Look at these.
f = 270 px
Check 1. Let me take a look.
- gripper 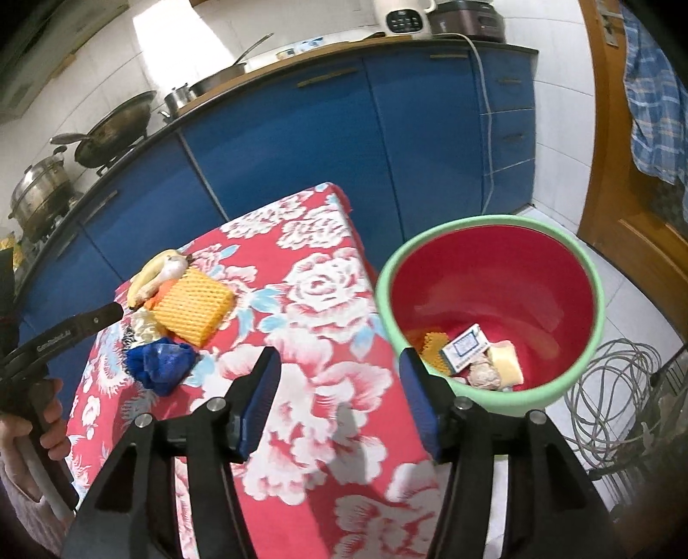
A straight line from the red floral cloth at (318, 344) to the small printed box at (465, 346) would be 11.8 inches long.
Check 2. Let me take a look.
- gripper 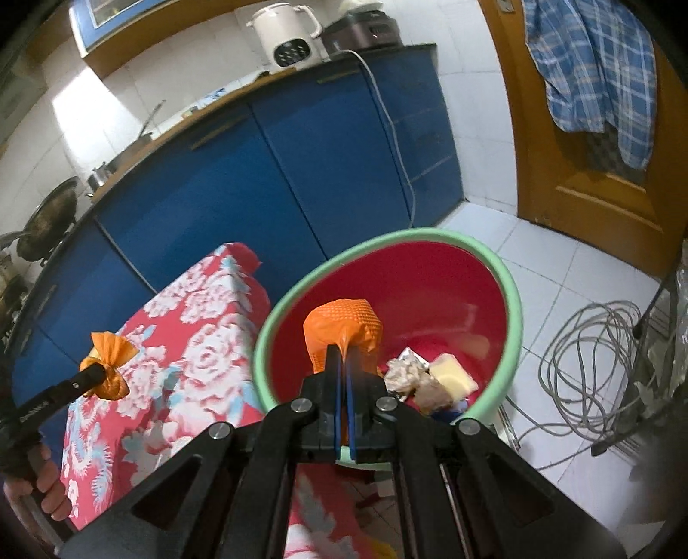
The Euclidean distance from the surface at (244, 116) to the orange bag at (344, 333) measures 25.1 inches.
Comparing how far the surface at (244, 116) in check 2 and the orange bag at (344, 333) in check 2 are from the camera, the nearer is the orange bag at (344, 333) in check 2.
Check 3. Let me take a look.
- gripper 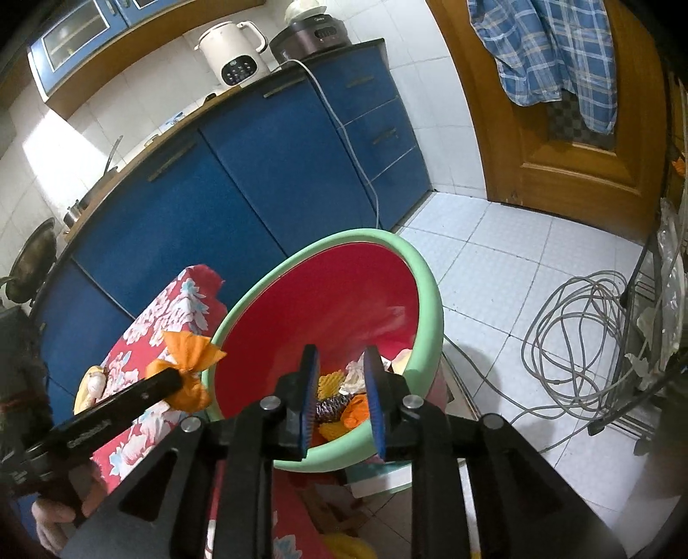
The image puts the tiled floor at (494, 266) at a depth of 31.0 inches.
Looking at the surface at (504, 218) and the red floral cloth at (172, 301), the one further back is the surface at (504, 218).
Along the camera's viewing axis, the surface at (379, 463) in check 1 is 5.6 inches out.
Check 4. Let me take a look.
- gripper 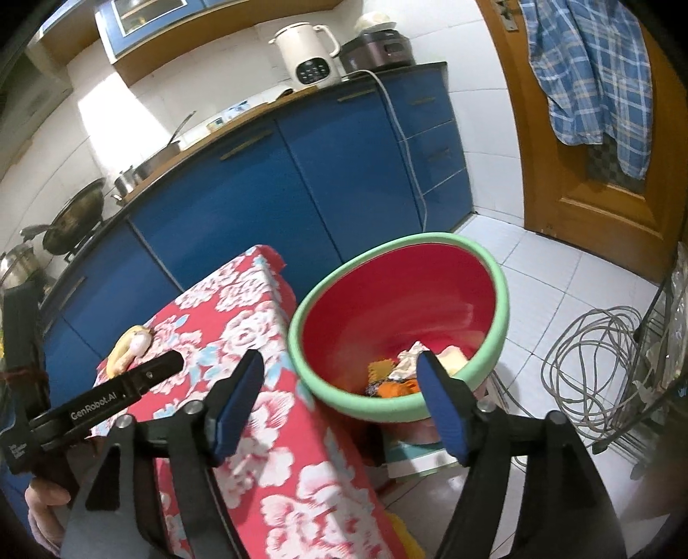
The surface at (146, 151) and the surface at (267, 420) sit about 46.0 inches from each other.
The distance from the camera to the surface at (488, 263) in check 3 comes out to 31.7 inches.
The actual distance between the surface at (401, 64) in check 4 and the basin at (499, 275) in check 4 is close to 42.8 inches.
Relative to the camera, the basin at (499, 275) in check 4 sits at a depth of 9.1 inches.
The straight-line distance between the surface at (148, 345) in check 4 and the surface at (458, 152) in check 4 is 50.8 inches.
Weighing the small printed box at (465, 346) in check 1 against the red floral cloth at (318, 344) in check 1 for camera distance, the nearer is the red floral cloth.
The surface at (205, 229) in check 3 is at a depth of 24.6 inches.
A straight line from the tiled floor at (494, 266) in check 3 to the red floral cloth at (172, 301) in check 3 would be 35.5 inches long.
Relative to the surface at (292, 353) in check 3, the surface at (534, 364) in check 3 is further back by 6.2 inches.
